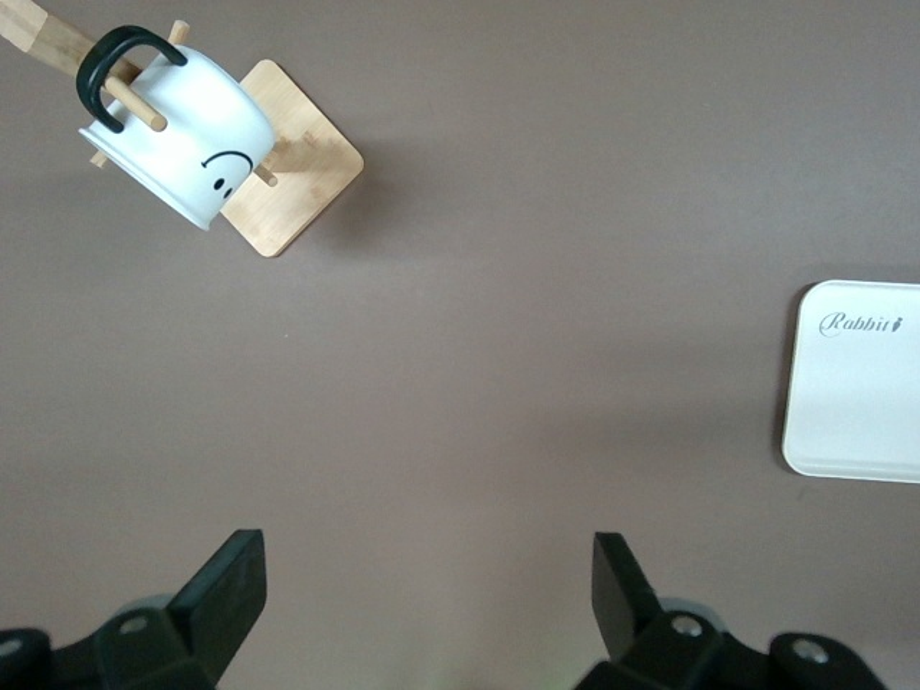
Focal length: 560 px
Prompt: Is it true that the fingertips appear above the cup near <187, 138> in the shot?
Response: no

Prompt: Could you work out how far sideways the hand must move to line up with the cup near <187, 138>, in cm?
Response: 16.3 cm left

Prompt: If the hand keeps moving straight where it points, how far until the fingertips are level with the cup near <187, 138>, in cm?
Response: about 19.6 cm

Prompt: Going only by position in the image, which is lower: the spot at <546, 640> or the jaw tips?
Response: the spot at <546, 640>

